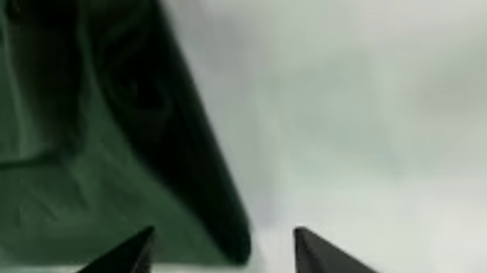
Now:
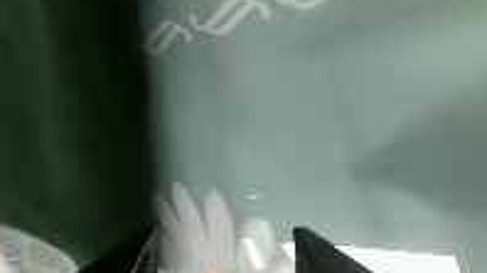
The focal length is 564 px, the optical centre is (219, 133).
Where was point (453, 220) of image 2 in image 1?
out of view
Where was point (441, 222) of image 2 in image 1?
out of view
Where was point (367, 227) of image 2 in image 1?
out of view
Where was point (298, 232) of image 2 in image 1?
on the gripper
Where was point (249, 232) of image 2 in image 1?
out of view
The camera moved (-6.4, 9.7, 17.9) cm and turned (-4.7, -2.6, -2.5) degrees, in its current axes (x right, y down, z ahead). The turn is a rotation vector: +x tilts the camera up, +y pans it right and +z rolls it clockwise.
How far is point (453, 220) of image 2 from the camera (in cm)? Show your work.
Same point in image 1: out of view, so can't triangulate
Depth ≈ 14.9 cm
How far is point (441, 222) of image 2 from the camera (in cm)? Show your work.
Same point in image 1: out of view, so can't triangulate
Depth ≈ 15.2 cm
